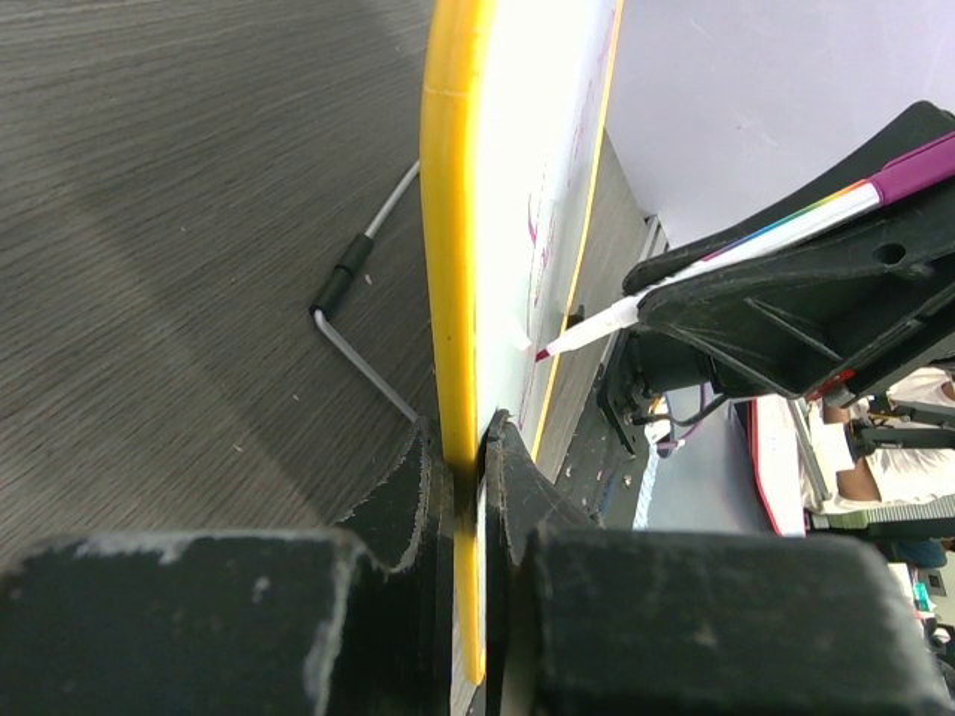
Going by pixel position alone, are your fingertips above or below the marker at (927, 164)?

below

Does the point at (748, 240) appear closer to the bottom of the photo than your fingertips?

no

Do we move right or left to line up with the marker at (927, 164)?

right

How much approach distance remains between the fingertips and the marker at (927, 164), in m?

0.08 m

